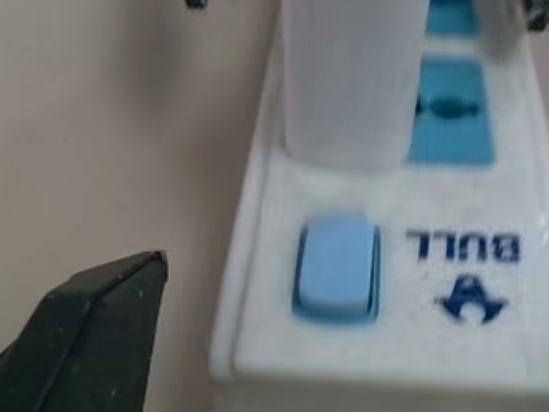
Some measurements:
(1) Please compare the spot at (536, 381) and the spot at (192, 111) and say which is nearer to the camera.
Solution: the spot at (536, 381)
(2) Compute the depth of the pale blue switch at (334, 268) in camera coordinates.
Solution: 9.5 cm
(3) I'm trying to figure out if the spot at (437, 232) or the spot at (57, 361) is closer to the camera. Which?
Solution: the spot at (57, 361)
(4) dist the pale blue switch at (334, 268) to the spot at (354, 199)?
Solution: 1.6 cm
(5) What's the distance to the spot at (80, 290) from the camera position?
Solution: 8.1 cm
(6) depth from camera for the spot at (295, 247)
Solution: 10.1 cm
(7) Distance, the spot at (192, 111) to the spot at (80, 290)?
Solution: 8.0 cm
(8) Find out if the spot at (354, 199) is farther than 25 cm from the camera
Solution: no
